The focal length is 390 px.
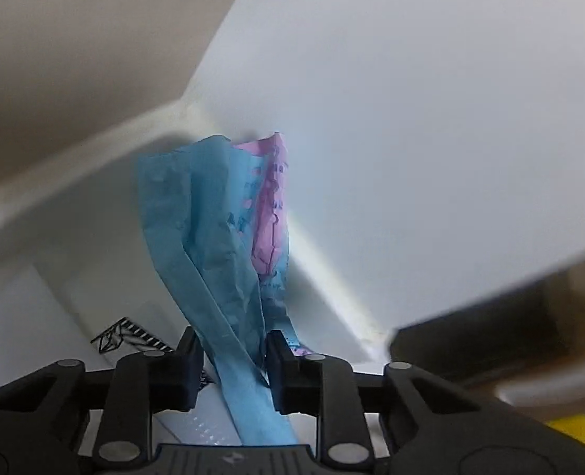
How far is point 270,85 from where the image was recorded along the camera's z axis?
129 mm

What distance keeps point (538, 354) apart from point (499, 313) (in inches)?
1.31

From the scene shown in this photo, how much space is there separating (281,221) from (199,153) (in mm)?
39

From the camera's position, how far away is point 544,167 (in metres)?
0.094

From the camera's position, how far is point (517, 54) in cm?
8.2

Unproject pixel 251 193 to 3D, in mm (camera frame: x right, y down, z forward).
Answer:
(-14, -15, 131)

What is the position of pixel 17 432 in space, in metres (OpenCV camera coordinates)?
(-0.048, 0.036, 0.051)

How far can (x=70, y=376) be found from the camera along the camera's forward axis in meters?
0.077

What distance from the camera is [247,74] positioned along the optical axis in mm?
130

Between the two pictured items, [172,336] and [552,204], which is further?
[172,336]

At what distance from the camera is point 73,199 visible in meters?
0.131

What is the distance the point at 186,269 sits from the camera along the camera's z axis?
0.121 meters

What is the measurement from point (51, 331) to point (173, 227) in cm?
6.8

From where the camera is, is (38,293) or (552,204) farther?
(38,293)

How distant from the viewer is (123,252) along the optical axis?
0.519 ft

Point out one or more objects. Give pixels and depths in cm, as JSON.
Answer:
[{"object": "crumpled blue-and-pink wrapper", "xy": [216, 240], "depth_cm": 12.3}, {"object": "white panel", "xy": [431, 129], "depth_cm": 10.8}]

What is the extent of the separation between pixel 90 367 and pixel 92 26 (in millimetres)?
123

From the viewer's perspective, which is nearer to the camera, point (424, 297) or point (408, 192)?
point (408, 192)
